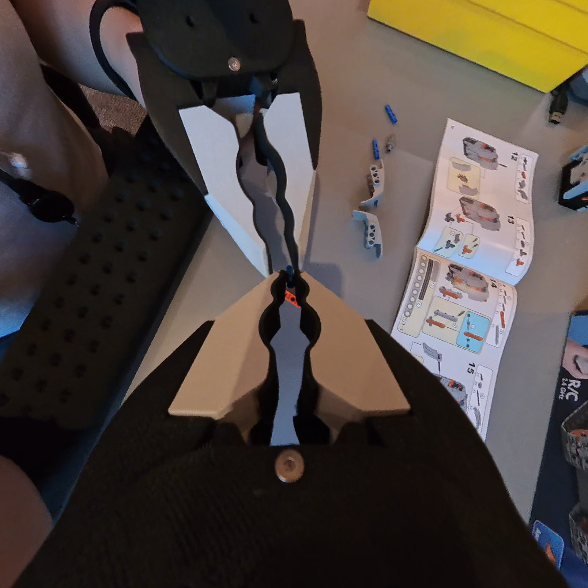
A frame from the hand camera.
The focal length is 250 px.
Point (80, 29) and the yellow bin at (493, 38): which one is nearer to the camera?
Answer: point (80, 29)
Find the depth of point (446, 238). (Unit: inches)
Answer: 10.6
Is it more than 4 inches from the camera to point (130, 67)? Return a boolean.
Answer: true
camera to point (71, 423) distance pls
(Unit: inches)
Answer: 7.9
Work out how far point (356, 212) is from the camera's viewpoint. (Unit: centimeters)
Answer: 26.1
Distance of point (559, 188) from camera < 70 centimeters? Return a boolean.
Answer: true
